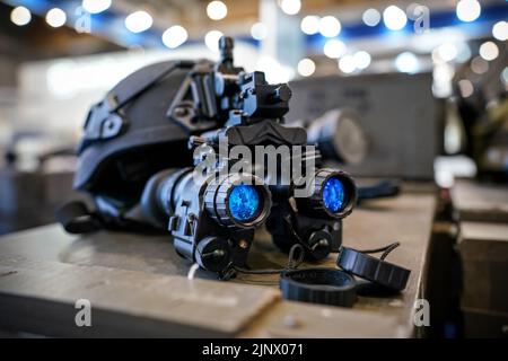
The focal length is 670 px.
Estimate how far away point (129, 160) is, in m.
0.647
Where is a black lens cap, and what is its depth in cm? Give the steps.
Position in the image: (318, 287)
Opposite edges: (279, 282), (355, 290)
Size in pixels = √((355 - 279)² + (290 - 282)²) = 76 px
True size ≈ 4.6 cm
Distance = focal length × true size / size in pixels = 670 × 4.6 / 76 = 40.6 cm
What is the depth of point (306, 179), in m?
0.480
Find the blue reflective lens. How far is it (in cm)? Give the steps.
Position in the image: (244, 202)
Opposite edges: (242, 220), (245, 185)
Size in pixels = √((245 - 242)² + (220 - 185)²) = 35 px
True size ≈ 2.4 cm
Distance = focal length × true size / size in pixels = 670 × 2.4 / 35 = 45.9 cm
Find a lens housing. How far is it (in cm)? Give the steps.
Position in the image: (238, 201)
Opposite edges: (204, 195), (271, 205)
Size in pixels = √((271 - 204)² + (205 - 195)²) = 68 px
True size ≈ 4.4 cm
Distance = focal length × true size / size in pixels = 670 × 4.4 / 68 = 43.4 cm
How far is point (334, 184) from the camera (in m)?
0.487
